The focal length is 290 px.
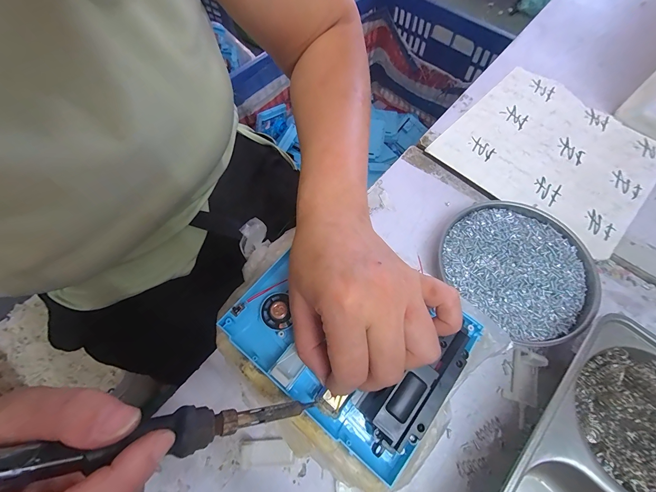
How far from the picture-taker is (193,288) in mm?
354

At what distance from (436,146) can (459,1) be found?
2051 mm

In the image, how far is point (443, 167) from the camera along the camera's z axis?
1.133ft

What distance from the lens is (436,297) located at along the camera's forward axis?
0.19 meters

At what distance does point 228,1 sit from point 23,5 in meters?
0.15

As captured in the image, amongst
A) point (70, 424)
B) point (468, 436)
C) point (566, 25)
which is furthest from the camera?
point (566, 25)

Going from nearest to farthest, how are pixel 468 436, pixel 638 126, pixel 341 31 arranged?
pixel 468 436 → pixel 341 31 → pixel 638 126

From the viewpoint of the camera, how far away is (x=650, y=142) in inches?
13.92

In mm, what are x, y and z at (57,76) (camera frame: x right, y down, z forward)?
(-140, -88, 152)

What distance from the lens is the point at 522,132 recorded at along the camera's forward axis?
0.36 meters

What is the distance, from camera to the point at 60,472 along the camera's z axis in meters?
0.12

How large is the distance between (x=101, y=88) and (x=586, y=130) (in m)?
0.49

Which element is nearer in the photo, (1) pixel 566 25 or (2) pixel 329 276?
(2) pixel 329 276

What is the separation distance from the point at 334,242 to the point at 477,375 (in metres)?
0.18

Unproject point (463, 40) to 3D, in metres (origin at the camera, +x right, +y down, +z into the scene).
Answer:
(0.441, -0.671, 0.965)

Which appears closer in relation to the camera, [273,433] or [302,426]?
[302,426]

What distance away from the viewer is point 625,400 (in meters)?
0.21

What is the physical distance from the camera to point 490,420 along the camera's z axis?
0.24 metres

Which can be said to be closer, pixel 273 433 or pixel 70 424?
pixel 70 424

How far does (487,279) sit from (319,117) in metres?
0.21

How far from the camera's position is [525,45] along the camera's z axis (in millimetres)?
449

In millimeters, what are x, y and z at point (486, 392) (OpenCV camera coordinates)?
(134, 124, 249)

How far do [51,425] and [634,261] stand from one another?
0.46 meters
